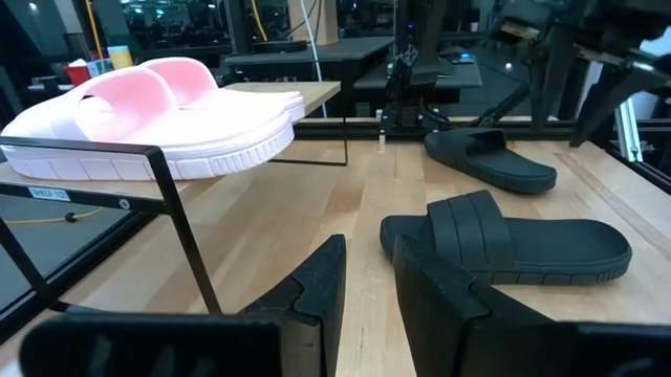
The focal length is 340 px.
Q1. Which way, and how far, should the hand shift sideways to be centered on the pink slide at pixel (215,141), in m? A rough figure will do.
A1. Left 0.09 m.

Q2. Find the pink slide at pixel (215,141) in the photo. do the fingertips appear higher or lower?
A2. Lower.

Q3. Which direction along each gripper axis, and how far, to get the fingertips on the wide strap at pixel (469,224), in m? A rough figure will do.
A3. Right 0.12 m, down 0.09 m and forward 0.21 m.

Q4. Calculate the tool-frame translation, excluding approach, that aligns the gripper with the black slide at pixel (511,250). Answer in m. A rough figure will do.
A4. Right 0.15 m and down 0.10 m.

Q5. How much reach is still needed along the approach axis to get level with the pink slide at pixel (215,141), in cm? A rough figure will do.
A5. 12 cm.

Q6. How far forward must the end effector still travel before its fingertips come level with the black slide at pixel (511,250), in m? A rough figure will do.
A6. 0.18 m.

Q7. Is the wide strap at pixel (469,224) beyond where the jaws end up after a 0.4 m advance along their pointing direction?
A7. No.

